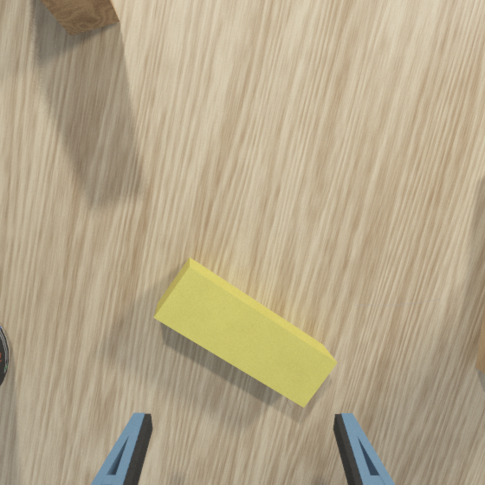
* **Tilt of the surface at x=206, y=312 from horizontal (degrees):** 0 degrees
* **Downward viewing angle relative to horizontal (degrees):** 77 degrees
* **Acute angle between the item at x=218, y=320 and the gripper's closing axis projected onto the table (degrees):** 36 degrees
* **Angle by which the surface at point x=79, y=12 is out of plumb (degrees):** 0 degrees
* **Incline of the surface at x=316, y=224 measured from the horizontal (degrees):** 0 degrees
